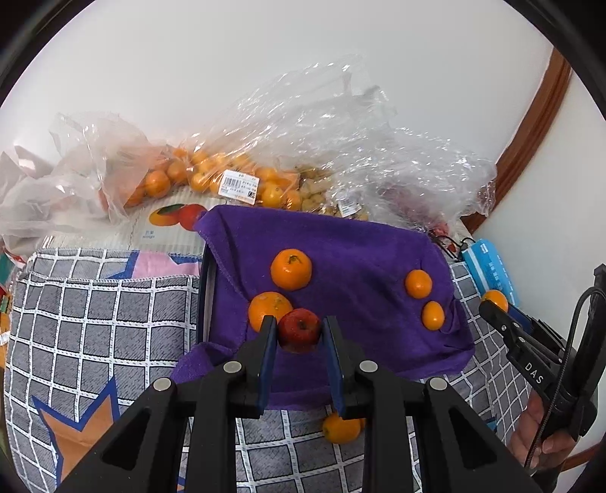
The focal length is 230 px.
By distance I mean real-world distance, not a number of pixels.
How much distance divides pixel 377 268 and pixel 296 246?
113 millimetres

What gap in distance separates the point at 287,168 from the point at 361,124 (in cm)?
12.8

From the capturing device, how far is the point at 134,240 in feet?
0.757

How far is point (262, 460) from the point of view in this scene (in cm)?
14.5

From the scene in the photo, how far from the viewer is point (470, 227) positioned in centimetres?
56.5

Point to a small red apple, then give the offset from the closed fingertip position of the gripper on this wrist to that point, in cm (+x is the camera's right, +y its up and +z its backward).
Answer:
[299,329], offset (0.0, 0.3, 2.0)

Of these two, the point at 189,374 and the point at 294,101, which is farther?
the point at 294,101

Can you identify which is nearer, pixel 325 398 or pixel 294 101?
pixel 325 398

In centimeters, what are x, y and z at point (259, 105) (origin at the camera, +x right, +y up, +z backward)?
(-4.9, 19.6, -23.8)

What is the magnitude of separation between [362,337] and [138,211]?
0.325 m

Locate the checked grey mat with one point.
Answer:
[94,318]

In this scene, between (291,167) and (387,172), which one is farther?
(291,167)

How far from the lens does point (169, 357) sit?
171 millimetres

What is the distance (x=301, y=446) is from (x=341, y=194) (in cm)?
30.8

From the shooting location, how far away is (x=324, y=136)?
0.295 m

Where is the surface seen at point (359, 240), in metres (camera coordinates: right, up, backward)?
(0.083, 0.031, -0.311)

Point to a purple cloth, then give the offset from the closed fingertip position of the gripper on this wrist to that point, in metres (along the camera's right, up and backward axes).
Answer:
(349, 258), offset (0.066, 0.041, -0.169)

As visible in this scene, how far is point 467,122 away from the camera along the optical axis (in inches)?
13.11

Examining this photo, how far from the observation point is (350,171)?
30.2 cm

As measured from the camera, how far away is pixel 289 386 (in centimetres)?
19.0
